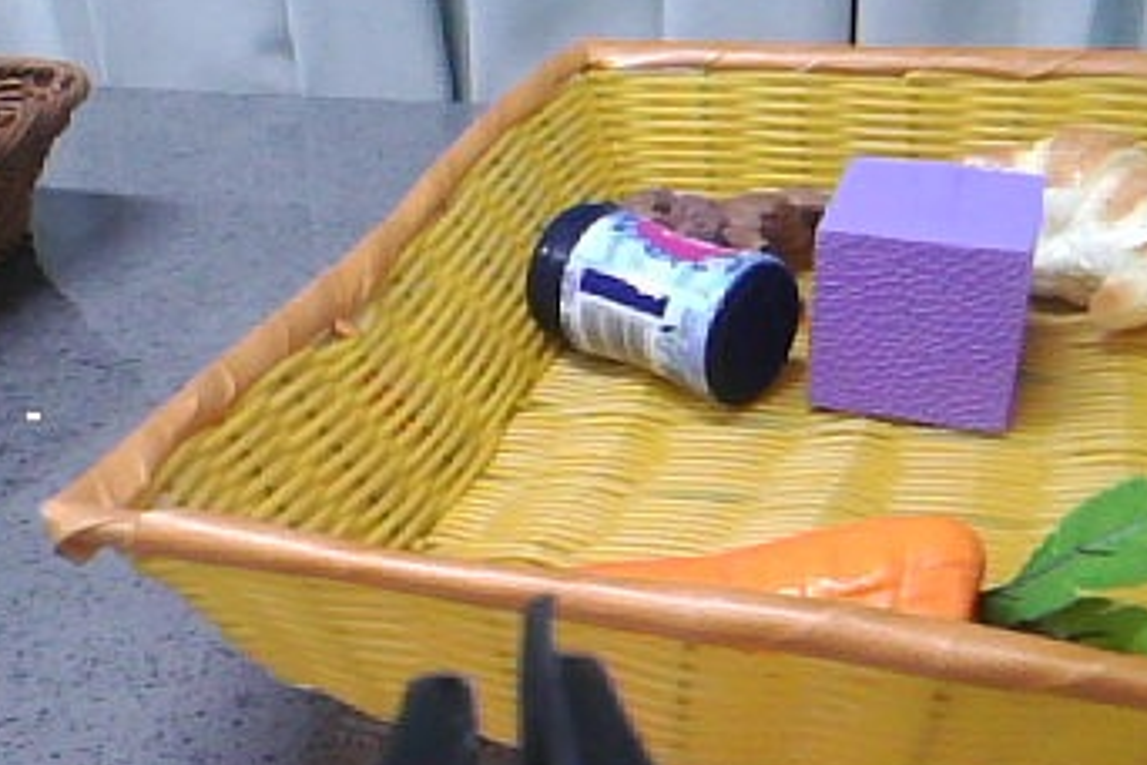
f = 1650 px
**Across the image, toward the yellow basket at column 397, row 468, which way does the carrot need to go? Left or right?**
Left

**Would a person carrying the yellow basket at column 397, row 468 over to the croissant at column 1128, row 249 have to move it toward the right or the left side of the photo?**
Right

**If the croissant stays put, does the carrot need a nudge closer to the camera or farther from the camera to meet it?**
Farther

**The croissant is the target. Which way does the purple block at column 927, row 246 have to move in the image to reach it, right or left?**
Right

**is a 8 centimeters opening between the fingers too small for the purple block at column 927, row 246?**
No

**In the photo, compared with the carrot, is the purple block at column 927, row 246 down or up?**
Up

